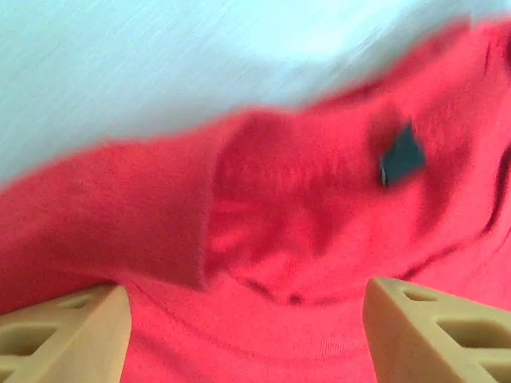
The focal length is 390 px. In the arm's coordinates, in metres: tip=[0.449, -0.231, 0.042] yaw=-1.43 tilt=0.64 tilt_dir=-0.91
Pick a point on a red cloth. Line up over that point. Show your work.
Red cloth: at (245, 230)
Going straight down, the gripper lands at: (210, 271)
Gap right in the image ≈ 0.010 m
Gap up in the image ≈ 0.010 m
Image right, in the arm's axes = (cos(yaw), sin(yaw)) = (cos(-1.43), sin(-1.43)) = (0.140, -0.990)
Image up, in the arm's axes = (-sin(yaw), cos(yaw)) = (0.990, 0.140)
Move = gap right × image right + gap up × image up = 0.010 × (0.140, -0.990) + 0.010 × (0.990, 0.140) = (0.011, -0.009) m
Goal = tip + move = (0.449, -0.231) + (0.011, -0.009) = (0.460, -0.240) m
Distance to move = √(0.011² + (-0.009)²) = 0.014 m
Lined up before moving (within 0.02 m)? 0.014 < 0.02, so yes
